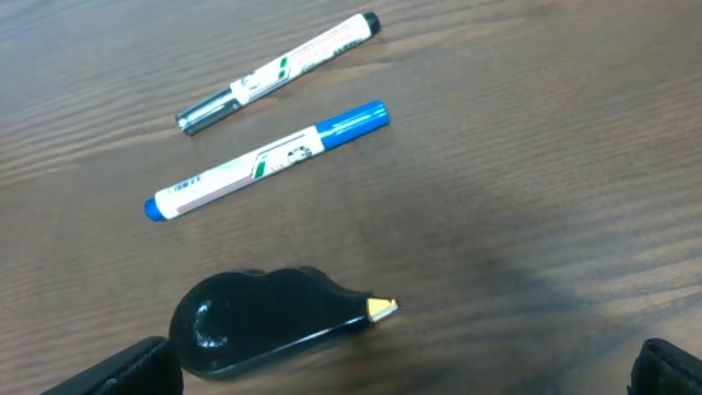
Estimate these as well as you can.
- If I drew a straight line from the spot at 562,278 to the spot at 455,95, how long would it be, in inches?
- The distance is about 4.7 inches.
- Give me the direct distance from the spot at 689,267 to the black tape dispenser at 265,318. Answer in inches.
- roughly 6.7 inches
- In three-dimensional space, how far apart are the spot at 393,332 and the spot at 418,211, in inches?
- 2.3 inches or so.
- is the spot at 455,95 closer than 20 inches to the camera
- yep
- Give me the depth of the black tape dispenser at 265,318. Answer in inches.
- The camera is 8.2 inches from the black tape dispenser at 265,318.
- Quick one: the spot at 418,211 nearer the lens than the spot at 562,278?
- nope
